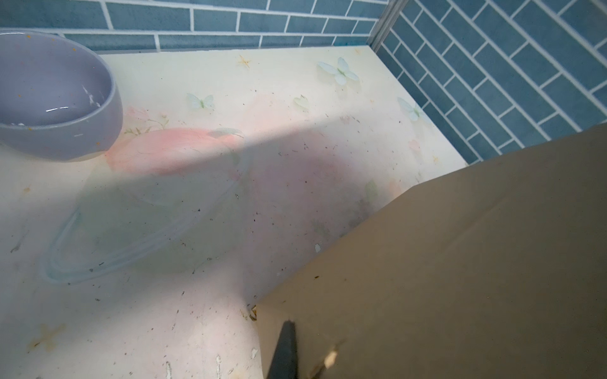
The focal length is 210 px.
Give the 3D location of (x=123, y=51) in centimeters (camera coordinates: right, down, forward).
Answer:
(-29.0, -24.6, 36.0)

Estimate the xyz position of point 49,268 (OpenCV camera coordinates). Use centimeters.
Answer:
(-24.1, 5.5, 20.8)

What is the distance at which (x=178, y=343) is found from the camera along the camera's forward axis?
0.22 meters

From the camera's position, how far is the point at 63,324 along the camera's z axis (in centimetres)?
19.6

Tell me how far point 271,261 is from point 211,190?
12.6 cm

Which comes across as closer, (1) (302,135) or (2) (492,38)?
(1) (302,135)

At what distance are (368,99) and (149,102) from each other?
475 millimetres

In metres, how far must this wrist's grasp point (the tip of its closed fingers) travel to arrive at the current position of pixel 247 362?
0.18

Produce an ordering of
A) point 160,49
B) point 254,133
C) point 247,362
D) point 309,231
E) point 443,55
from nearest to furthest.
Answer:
point 247,362, point 309,231, point 254,133, point 160,49, point 443,55

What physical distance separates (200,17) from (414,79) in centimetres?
62.3

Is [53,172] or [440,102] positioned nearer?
[53,172]

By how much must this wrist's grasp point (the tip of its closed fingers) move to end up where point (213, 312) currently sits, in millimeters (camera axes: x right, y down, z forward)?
(-91, 60, 146)

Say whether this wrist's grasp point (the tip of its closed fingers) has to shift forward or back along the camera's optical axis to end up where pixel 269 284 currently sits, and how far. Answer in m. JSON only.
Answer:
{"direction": "forward", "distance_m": 0.179}

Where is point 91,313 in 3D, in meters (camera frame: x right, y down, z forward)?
(-0.198, 0.096, 0.205)

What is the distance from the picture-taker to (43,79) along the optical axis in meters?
0.24

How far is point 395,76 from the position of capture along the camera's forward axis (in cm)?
71.5

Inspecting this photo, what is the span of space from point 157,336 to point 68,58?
29.5cm

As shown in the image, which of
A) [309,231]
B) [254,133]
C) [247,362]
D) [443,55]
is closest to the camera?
[247,362]

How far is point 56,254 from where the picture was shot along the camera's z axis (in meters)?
0.21

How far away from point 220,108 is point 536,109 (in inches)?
27.95

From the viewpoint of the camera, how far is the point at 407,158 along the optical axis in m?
0.49

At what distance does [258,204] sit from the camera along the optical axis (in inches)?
12.37

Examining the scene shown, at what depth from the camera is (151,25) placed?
1.191ft

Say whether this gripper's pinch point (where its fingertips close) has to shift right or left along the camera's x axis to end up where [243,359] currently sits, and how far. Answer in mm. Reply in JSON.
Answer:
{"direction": "left", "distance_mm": 56}

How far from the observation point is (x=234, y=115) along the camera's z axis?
36.7 cm

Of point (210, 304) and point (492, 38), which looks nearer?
point (210, 304)

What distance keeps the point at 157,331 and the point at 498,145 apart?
0.82 meters
